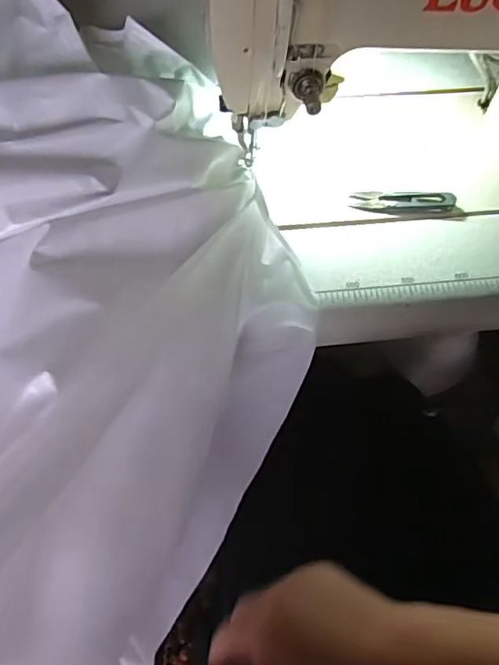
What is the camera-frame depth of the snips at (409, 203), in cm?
51.6
